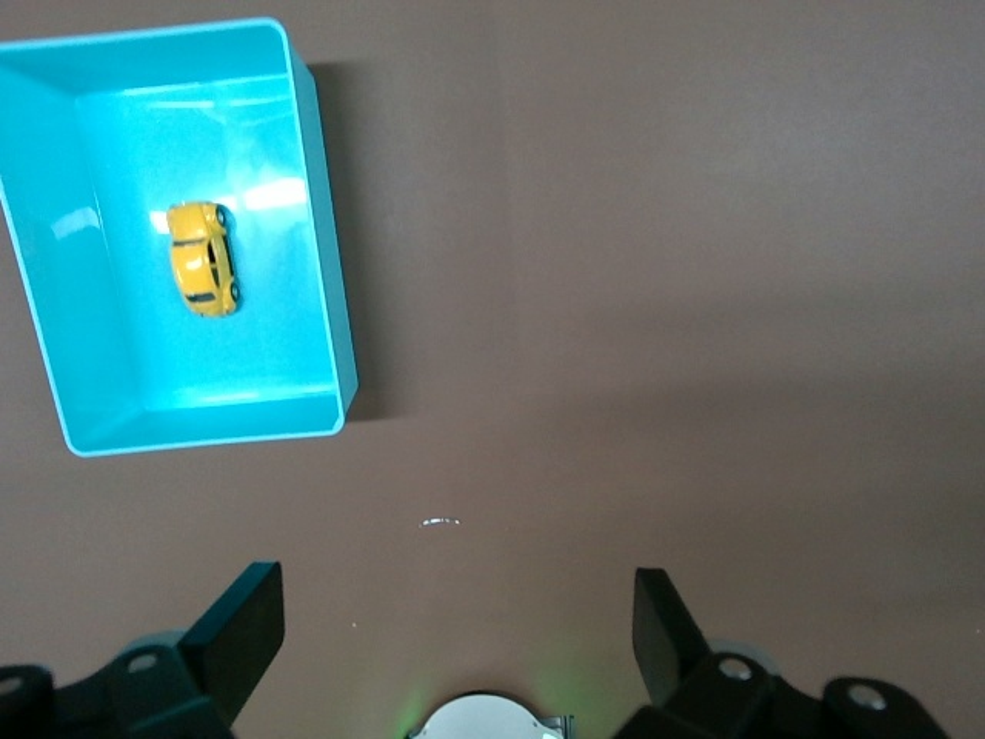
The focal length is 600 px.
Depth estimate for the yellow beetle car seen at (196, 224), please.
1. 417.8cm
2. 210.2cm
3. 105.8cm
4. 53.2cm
4. 53.2cm

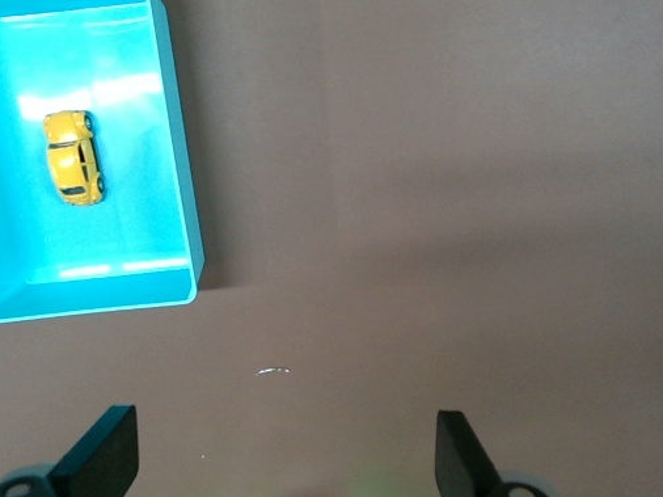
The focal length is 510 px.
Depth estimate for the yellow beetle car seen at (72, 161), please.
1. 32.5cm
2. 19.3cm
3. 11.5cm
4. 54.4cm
4. 54.4cm

